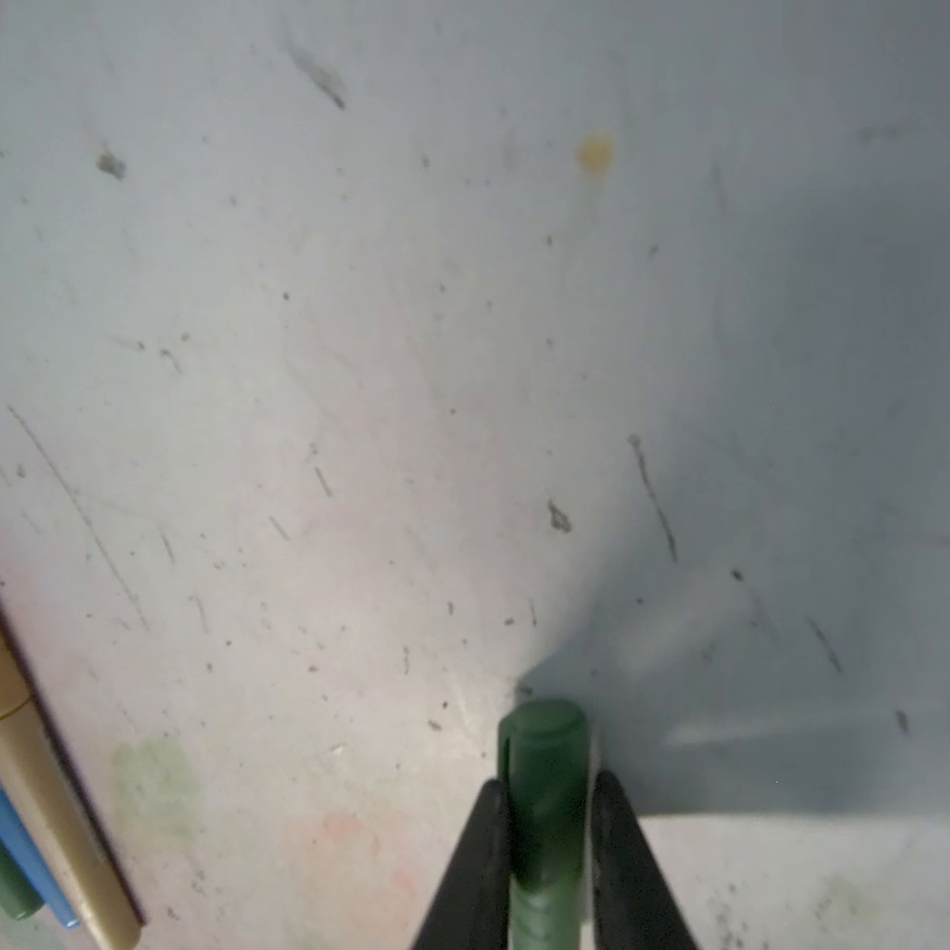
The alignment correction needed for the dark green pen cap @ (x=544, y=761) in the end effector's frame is 0.0 inches to the right and 0.6 inches up.
